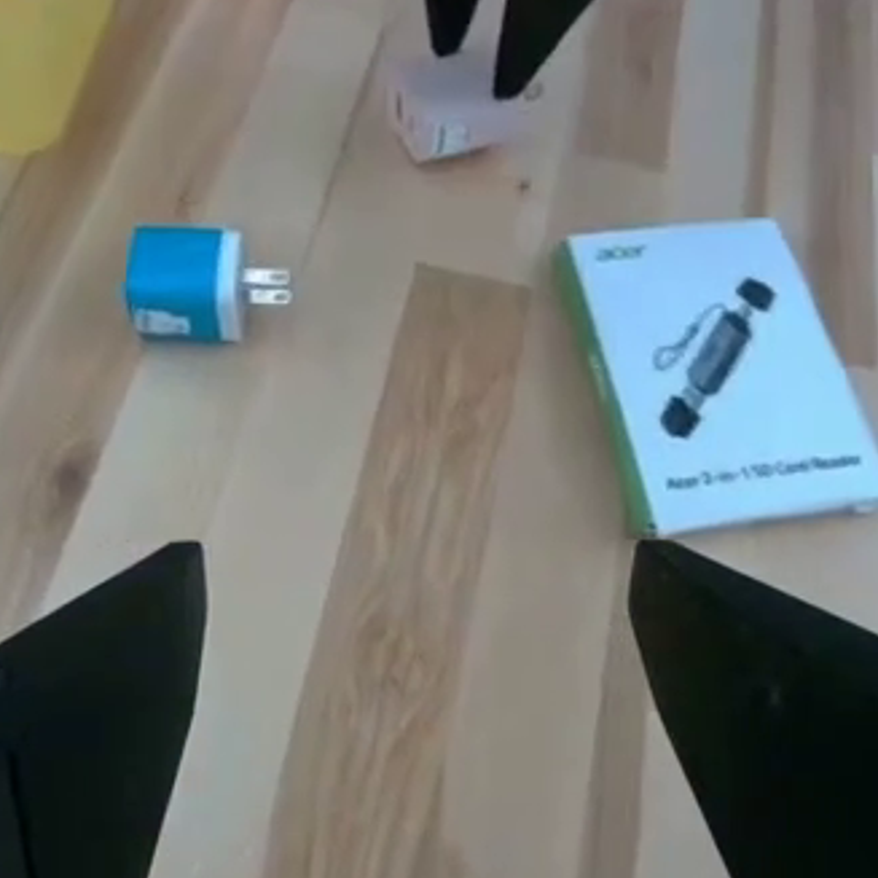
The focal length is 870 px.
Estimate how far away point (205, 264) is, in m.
0.296
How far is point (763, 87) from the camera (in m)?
0.395
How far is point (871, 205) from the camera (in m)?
0.368
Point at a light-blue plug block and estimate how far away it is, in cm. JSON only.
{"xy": [186, 288], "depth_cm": 29.5}
